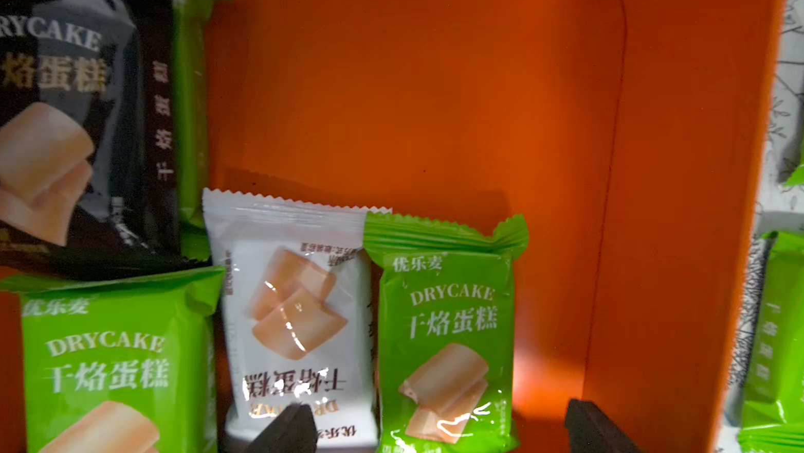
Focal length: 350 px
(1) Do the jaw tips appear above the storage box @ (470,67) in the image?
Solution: No.
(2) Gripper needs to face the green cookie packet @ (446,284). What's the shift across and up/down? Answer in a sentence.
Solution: The offset is 0.00 m right and 0.02 m up.
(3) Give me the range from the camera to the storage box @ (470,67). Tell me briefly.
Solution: Depth: 0.12 m.
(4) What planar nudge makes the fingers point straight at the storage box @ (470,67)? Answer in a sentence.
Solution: Go 0.01 m right and 0.08 m up.
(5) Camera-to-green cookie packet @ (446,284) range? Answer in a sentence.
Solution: It's 0.11 m away.
